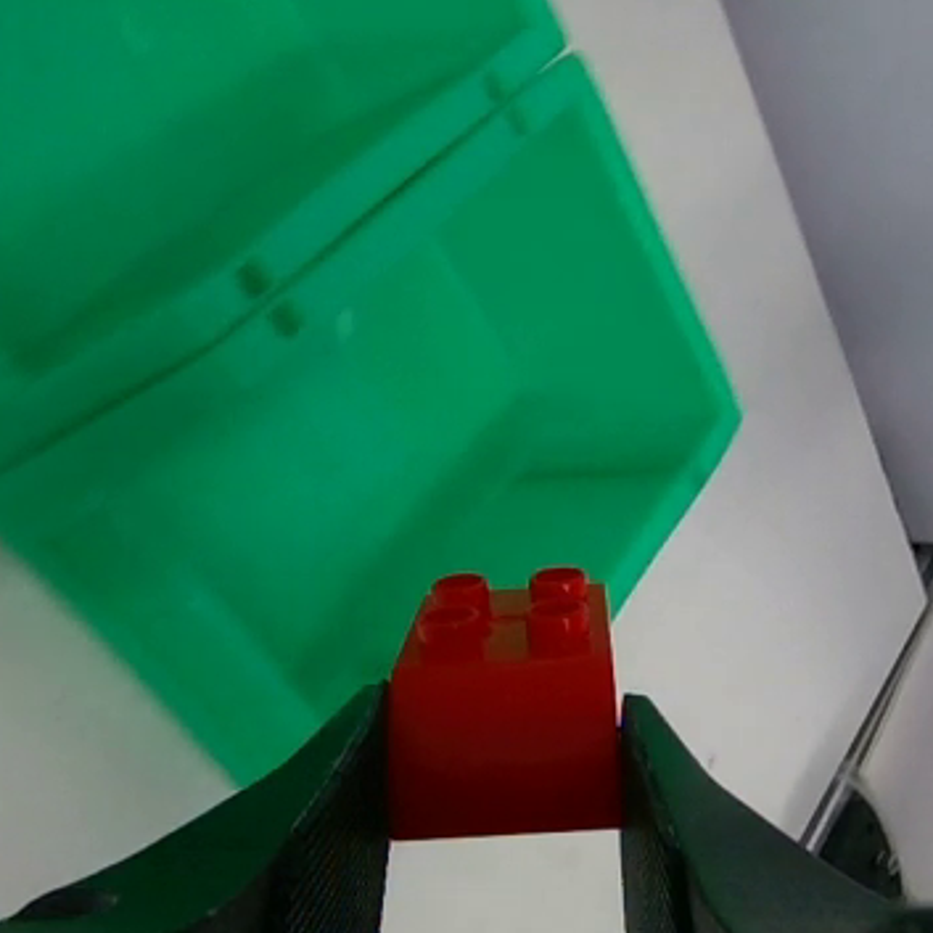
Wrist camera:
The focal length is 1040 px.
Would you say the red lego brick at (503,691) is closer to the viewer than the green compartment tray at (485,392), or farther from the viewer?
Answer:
closer
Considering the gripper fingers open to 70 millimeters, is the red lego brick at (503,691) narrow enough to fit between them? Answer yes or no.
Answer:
yes
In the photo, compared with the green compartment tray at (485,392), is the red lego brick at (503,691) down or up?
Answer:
down
